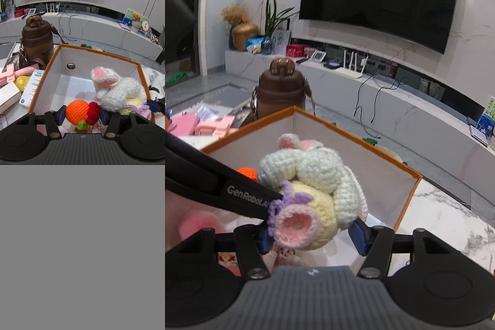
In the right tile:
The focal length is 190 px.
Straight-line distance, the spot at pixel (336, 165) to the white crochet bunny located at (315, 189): nineteen millimetres.
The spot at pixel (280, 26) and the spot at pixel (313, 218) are two thousand sixty-seven millimetres apart.
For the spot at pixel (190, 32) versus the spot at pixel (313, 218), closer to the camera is the spot at pixel (313, 218).
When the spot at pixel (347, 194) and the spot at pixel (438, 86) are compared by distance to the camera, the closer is the spot at pixel (347, 194).
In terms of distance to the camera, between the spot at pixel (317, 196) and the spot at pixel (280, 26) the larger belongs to the spot at pixel (280, 26).
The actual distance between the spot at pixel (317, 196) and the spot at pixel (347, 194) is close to nineteen millimetres.
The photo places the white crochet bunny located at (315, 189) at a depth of one hundred sixteen millimetres.
